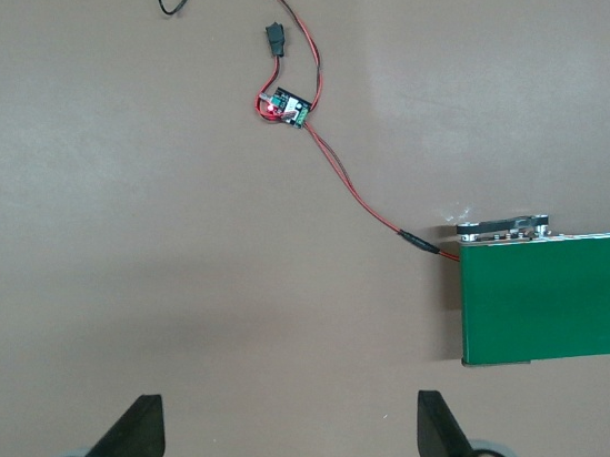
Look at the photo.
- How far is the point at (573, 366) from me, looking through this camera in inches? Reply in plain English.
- Close to 23.0 in.
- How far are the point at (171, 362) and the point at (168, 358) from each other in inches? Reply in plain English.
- They're about 0.3 in apart.
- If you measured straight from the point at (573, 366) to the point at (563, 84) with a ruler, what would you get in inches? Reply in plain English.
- It's about 15.1 in.
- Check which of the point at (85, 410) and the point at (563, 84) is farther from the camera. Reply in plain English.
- The more distant is the point at (85, 410).
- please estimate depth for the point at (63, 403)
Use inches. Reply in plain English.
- 24.6 in or so.
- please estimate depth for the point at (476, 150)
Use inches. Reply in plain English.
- I'd estimate 21.9 in.
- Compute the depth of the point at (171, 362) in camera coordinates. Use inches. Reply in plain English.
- I'd say 24.0 in.
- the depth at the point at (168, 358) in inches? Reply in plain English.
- Depth: 24.0 in.
